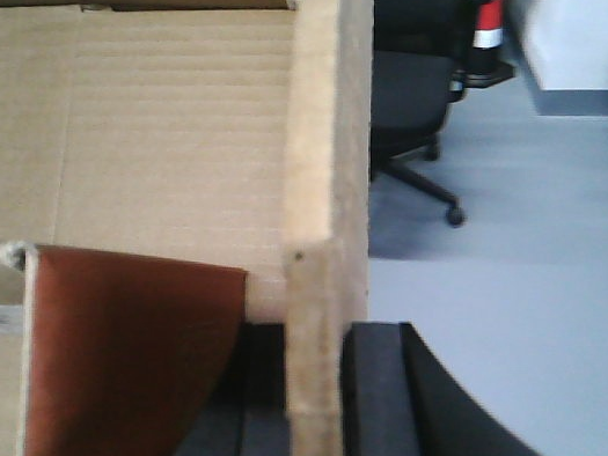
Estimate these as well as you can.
<question>Does pixel (554, 189) sit beyond the 31 in mark from the camera? Answer yes or no.</question>
<answer>yes</answer>
<question>Please verify whether the lens is less than 90 in from pixel (559, 373). Answer yes or no.</question>
<answer>yes</answer>
<question>Depth to pixel (41, 416), please. Answer in inches. Number only.</question>
<answer>4.9</answer>
<question>In this picture, how far from the camera is pixel (145, 243)? Answer in inches. Number only.</question>
<answer>11.3</answer>
<question>From the camera, how far is pixel (467, 323)? Answer in inches. Number only.</question>
<answer>59.0</answer>
